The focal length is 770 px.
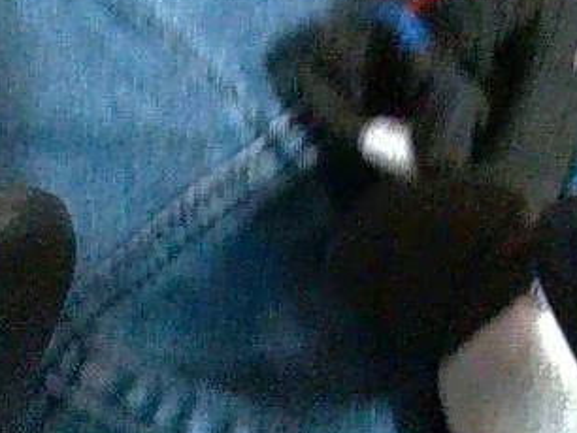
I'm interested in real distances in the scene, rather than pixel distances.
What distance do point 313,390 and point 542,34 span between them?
0.074 metres

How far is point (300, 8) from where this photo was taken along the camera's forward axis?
0.568 ft

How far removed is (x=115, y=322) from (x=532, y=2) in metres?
0.098

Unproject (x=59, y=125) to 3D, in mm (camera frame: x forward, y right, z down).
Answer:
(163, -50, -20)

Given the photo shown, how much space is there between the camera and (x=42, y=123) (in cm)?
16.3

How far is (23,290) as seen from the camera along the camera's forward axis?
0.279 feet

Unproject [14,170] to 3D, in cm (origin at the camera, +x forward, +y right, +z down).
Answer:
(16.1, -5.9, -1.0)

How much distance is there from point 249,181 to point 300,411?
0.151 feet

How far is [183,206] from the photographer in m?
0.155

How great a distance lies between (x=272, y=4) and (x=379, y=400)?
0.091 m

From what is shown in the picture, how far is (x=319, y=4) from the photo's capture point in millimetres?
173

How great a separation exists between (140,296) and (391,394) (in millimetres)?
51

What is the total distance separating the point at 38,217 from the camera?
8.9 cm

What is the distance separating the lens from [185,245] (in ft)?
0.507

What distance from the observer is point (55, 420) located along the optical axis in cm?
14.4

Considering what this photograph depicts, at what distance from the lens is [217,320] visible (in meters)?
0.151

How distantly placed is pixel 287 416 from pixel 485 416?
1.41 inches

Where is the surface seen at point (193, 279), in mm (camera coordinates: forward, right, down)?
(153, -19, 12)
